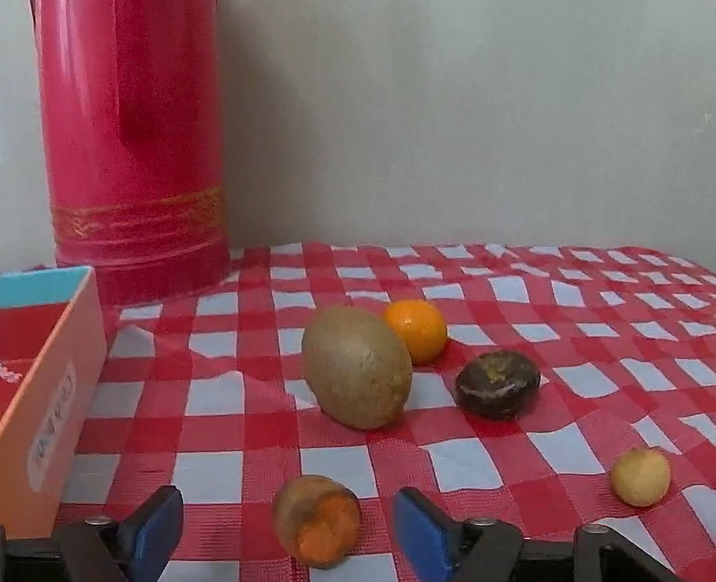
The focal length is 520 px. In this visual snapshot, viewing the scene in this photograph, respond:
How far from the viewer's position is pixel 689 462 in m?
0.21

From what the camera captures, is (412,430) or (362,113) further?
(362,113)

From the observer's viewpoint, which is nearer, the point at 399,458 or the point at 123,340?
the point at 399,458

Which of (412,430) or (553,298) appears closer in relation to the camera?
(412,430)

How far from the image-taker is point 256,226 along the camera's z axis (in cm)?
51.7

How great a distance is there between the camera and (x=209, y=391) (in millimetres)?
261

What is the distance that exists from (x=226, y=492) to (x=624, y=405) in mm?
219

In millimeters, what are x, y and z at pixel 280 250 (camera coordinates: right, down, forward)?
(-72, -39, 485)

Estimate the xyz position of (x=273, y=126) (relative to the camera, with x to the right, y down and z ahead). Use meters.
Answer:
(-0.078, -0.164, 0.488)

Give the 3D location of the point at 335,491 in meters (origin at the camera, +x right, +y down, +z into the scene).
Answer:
(-0.006, 0.065, 0.159)

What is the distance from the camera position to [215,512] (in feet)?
0.59

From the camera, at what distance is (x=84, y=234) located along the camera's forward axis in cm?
34.3

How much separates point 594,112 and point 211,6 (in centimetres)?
42.7

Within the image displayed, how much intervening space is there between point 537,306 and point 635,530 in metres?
0.23

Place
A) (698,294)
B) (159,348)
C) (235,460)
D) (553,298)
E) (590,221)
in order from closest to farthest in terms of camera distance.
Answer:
(235,460) < (159,348) < (553,298) < (698,294) < (590,221)

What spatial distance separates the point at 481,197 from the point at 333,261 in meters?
0.20

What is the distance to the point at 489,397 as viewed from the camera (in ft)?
0.79

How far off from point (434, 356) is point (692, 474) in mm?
160

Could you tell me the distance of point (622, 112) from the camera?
54.4 cm

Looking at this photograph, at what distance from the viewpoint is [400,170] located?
0.53 meters

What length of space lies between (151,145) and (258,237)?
0.20 metres

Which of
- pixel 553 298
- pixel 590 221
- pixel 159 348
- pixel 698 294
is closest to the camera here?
pixel 159 348

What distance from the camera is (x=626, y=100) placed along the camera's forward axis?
54.0 centimetres
